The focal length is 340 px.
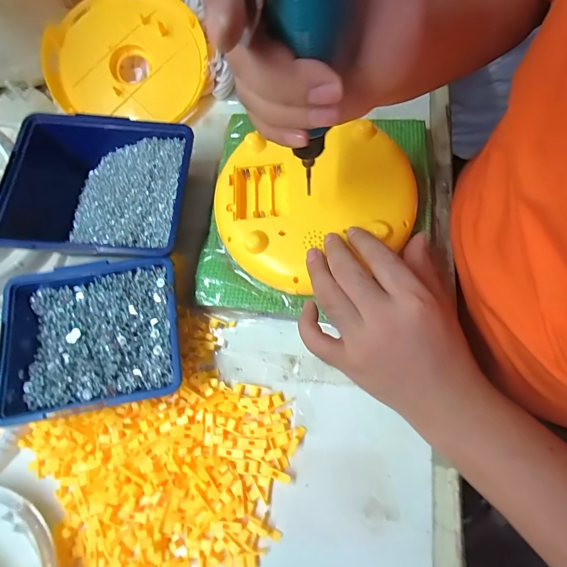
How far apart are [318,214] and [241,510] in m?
0.245

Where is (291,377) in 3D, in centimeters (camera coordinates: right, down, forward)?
(0.8, 8.3, 30.3)

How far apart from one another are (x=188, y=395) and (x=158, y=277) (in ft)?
0.351

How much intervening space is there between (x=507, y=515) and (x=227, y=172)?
0.332 m

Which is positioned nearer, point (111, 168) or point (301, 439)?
point (301, 439)

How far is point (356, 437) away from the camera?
0.936 ft

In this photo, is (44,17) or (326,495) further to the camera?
(44,17)

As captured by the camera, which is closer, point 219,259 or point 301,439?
point 301,439

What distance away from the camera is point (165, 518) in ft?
0.898

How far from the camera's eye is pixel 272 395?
0.972 ft

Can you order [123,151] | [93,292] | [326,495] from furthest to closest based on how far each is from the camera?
[123,151] → [93,292] → [326,495]

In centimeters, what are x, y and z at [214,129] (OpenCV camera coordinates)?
(-8.3, -18.7, 40.1)

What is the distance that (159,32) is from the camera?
0.397 m

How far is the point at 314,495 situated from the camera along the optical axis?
27.5 centimetres

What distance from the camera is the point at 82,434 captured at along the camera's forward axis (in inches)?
11.80

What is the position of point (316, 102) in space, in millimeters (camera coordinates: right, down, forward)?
(16, -85, 154)

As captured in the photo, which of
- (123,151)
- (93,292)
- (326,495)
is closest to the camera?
(326,495)

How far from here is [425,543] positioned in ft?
0.843

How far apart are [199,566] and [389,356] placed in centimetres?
22.0

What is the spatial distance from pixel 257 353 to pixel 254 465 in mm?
90

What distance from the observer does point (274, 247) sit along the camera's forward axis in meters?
0.283

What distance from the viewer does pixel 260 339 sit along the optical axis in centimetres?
31.8

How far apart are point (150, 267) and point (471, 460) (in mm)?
289
